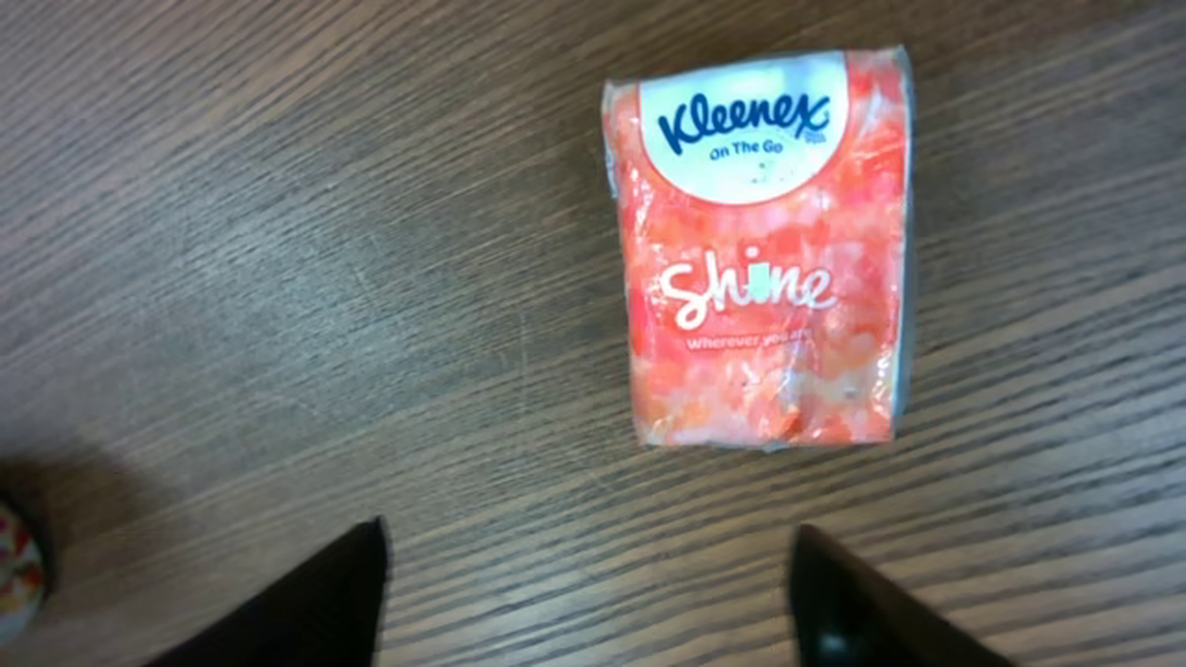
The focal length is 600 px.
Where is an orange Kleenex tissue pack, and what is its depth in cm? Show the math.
Location: (760, 145)
Edges: (754, 59), (773, 447)
Span in pixels = √((773 - 754)² + (447 - 59)²) = 388 px
True span ≈ 7.5 cm
Distance = focal length · true span / span in pixels = 600 · 7.5 / 388 = 11.6 cm
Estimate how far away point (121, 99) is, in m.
0.161
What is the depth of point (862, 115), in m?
0.104
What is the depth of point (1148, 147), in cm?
11.9
